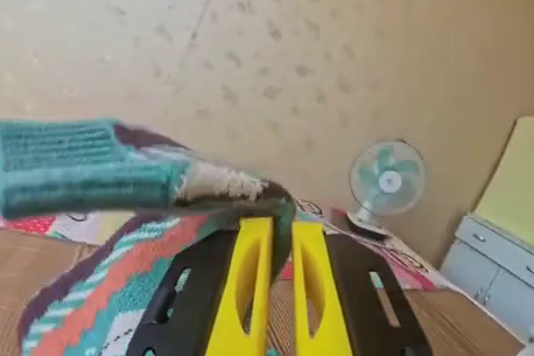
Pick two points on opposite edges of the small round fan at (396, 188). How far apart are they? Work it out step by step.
Actual size ≈ 40.1 cm
Edges: (352, 186), (421, 190)
Apparent size = √((421 − 352)² + (190 − 186)²) = 69 px
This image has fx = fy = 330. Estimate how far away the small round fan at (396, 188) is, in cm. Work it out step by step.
Depth = focal length × actual size / apparent size = 330 × 40.1 / 69 = 191.8 cm
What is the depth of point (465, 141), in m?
2.31
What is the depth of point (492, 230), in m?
2.34
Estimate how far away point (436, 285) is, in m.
1.46
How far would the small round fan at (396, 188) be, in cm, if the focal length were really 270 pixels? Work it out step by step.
Depth = focal length × actual size / apparent size = 270 × 40.1 / 69 = 156.9 cm
